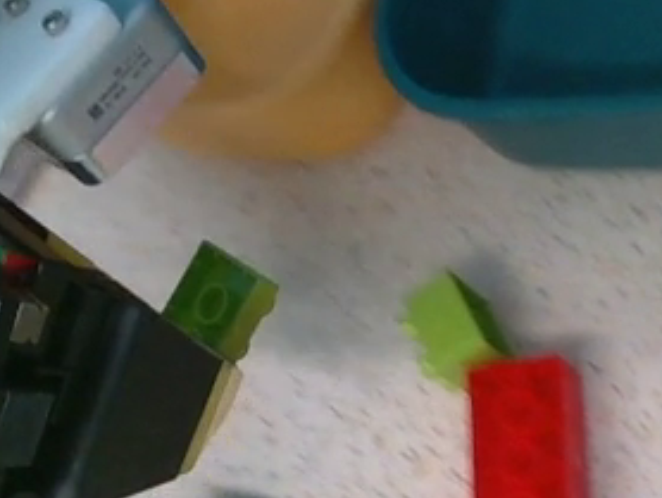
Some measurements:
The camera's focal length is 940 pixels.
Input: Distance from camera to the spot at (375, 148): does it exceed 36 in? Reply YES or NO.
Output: NO
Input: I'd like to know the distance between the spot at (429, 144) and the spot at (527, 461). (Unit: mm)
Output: roughly 141 mm
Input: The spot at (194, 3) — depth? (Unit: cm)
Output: roughly 47.2 cm
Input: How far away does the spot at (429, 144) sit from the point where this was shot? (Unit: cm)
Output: roughly 36.9 cm
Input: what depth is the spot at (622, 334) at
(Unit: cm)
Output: roughly 29.9 cm
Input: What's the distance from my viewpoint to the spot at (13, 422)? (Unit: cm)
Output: roughly 19.9 cm
